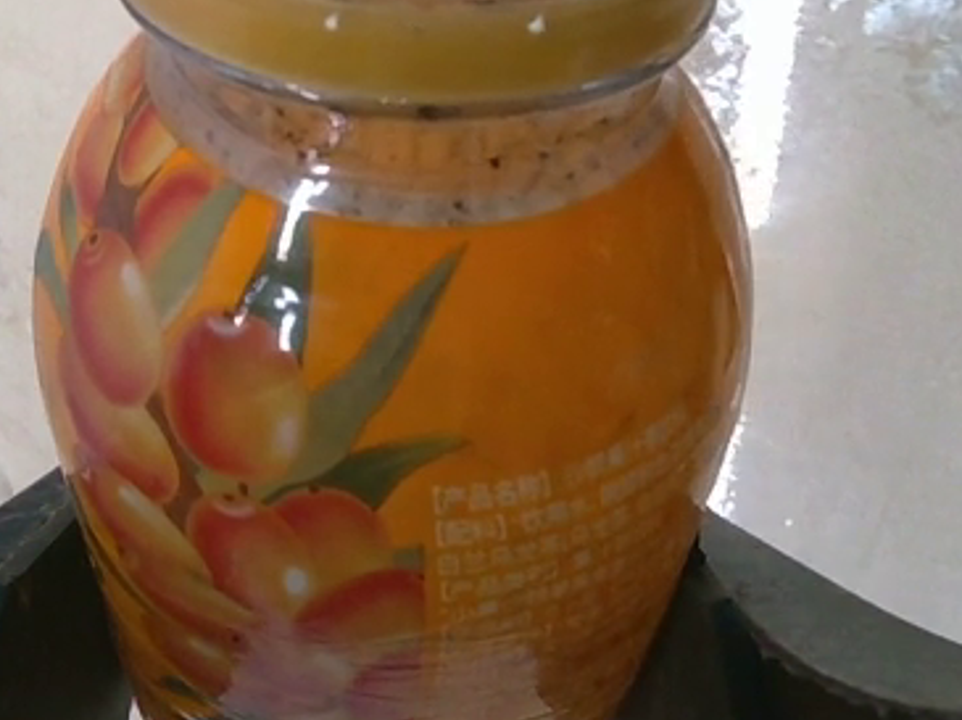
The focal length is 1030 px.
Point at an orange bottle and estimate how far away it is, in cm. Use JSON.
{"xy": [394, 280], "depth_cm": 6.4}
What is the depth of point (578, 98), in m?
0.064
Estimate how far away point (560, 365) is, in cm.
6.8
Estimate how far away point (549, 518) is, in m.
0.072
